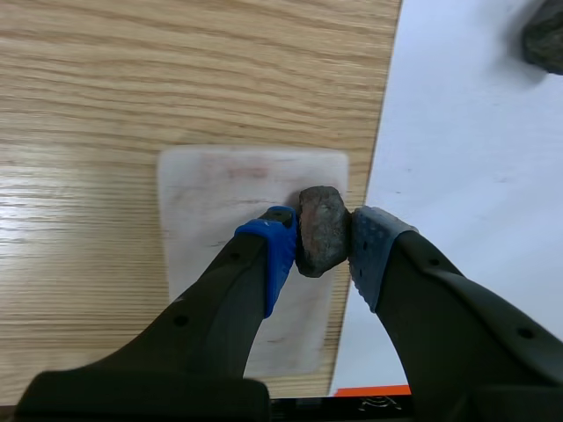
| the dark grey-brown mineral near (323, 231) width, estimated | 2cm |
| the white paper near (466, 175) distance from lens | 13cm |
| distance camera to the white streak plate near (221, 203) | 12cm |
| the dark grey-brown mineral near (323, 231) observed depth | 13cm |
